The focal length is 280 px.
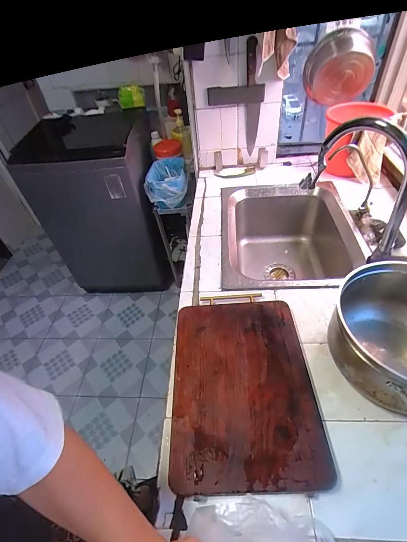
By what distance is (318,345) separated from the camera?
58.8cm

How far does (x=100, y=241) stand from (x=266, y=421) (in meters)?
1.332

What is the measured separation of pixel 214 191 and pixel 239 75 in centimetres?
37.7

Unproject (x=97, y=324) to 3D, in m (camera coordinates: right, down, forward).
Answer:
(-0.564, 0.286, 1.501)

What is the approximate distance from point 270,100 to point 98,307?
1.293 meters

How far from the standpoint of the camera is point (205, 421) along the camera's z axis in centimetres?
48.3

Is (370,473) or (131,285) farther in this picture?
(131,285)

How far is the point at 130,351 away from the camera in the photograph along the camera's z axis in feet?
4.559

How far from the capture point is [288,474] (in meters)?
0.421

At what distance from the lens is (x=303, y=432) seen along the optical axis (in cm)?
45.7

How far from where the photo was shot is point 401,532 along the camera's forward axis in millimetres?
384

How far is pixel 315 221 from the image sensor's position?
1065 millimetres

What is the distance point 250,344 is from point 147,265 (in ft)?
3.867

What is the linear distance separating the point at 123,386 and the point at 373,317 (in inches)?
42.66

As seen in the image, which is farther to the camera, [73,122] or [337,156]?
[73,122]

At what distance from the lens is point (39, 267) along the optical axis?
1842 mm

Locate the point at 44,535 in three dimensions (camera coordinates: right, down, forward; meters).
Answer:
(-0.256, 0.429, 0.455)

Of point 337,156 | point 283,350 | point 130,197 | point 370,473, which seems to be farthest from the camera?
point 130,197

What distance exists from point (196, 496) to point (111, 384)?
0.976 metres

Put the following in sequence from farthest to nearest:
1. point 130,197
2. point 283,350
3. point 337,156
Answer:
point 130,197 → point 337,156 → point 283,350

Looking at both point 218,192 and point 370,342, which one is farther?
point 218,192

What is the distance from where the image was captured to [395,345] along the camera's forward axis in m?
0.578

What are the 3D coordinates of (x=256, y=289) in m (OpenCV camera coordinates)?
(0.130, 0.046, 0.693)
